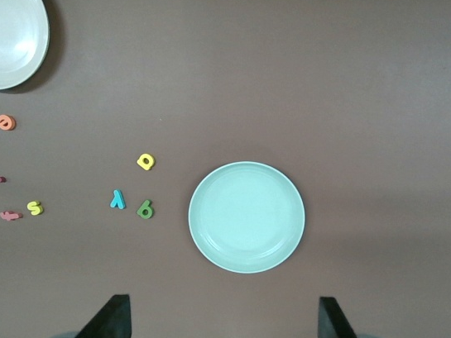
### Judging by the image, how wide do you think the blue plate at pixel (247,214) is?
19.6 centimeters.

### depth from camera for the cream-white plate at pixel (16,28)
51.0 centimeters.

